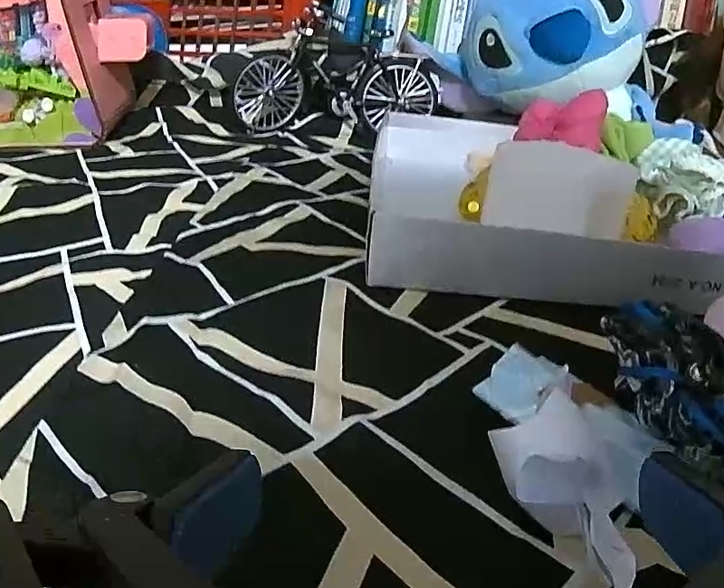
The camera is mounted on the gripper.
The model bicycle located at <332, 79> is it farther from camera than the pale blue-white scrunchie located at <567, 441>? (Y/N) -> Y
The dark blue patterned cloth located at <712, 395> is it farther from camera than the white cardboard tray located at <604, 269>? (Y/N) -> N
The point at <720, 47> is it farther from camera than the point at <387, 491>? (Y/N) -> Y
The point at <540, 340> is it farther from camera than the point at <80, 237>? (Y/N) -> N
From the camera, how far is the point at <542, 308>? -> around 30 cm
